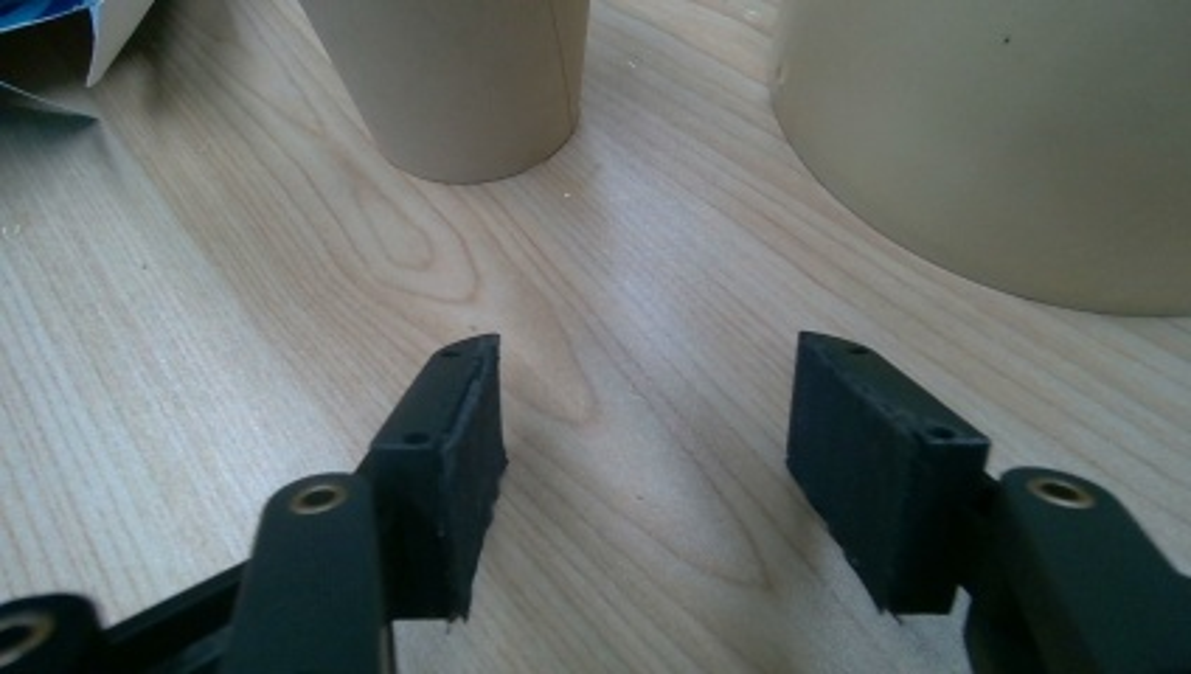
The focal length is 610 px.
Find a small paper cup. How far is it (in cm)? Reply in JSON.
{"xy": [450, 77], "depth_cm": 11.7}
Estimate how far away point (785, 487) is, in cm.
10.5
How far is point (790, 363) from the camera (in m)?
0.118
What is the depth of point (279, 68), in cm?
16.6
